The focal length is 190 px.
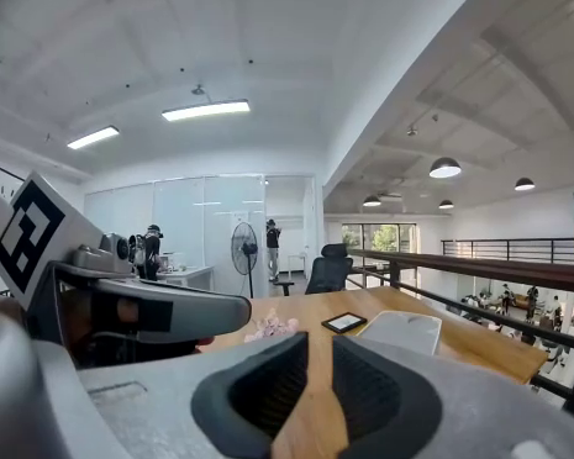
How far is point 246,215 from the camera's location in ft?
11.739

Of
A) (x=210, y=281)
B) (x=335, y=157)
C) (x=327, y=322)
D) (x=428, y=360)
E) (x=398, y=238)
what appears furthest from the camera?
(x=398, y=238)

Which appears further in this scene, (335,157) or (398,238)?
(398,238)

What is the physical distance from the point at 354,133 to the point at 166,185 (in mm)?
3715

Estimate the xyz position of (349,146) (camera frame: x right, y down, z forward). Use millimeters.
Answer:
(739, -1030, 2101)

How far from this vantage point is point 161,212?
3.570 meters

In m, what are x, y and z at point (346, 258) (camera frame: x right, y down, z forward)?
(0.639, 0.314, 1.933)

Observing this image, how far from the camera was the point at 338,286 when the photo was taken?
1.832m

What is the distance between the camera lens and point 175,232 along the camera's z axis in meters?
3.499

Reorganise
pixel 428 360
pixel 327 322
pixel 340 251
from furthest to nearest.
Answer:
1. pixel 340 251
2. pixel 327 322
3. pixel 428 360

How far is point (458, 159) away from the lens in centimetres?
359.2

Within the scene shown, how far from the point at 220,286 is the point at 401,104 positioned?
3671 mm

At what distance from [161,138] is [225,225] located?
2547 mm

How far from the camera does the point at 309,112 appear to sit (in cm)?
339.1

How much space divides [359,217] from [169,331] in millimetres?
6089

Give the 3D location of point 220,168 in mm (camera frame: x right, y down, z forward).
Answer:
(-1335, -1211, 3630)

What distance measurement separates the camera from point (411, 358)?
6.0 cm

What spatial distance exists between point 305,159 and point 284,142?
558mm

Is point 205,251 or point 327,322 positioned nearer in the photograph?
point 327,322

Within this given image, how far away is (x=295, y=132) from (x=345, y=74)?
5.594 ft

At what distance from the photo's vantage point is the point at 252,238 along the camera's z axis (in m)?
3.147

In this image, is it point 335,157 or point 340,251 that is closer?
point 340,251

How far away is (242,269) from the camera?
118.17 inches
